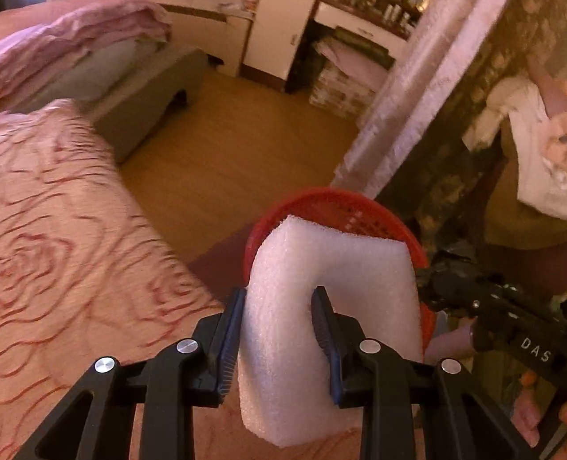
Input: Say which is more distant from the camera: the white foam block near x=368, y=286 or point x=428, y=76.
Output: point x=428, y=76
Input: What is the distance between the camera and point x=277, y=157? Report lengths in meters.
Output: approximately 1.146 m
Input: Please report the distance between the lens and point x=409, y=306. Report lengths in meters.
Output: approximately 0.103 m
Input: Tell me the distance from the camera to point x=441, y=68. Report lengths in meters.
Output: approximately 0.496 m
Input: Judging from the image, how far is point x=277, y=157 from the white foam block near x=368, y=286? Report lengths in meters.
Output: approximately 1.098 m
